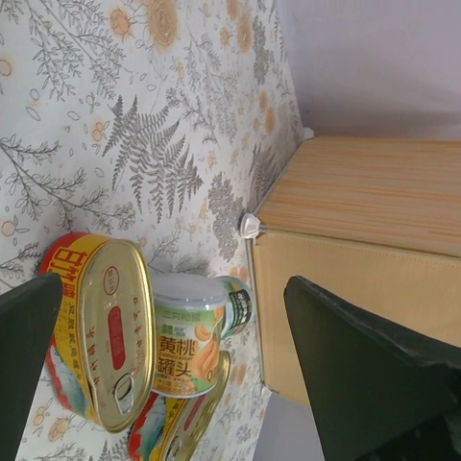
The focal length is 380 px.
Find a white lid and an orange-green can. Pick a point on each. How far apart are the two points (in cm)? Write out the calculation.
White lid: at (191, 292), depth ≈ 31.0 cm
Orange-green can: at (100, 360), depth ≈ 24.5 cm
Difference in the image plane ≈ 7.2 cm
Depth difference = 31.0 - 24.5 = 6.5 cm
Distance = √(difference in the image plane² + depth difference²) = √(7.2² + 6.5²) = 9.7 cm
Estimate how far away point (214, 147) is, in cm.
41.9
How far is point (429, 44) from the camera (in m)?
0.514
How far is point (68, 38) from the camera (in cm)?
23.3
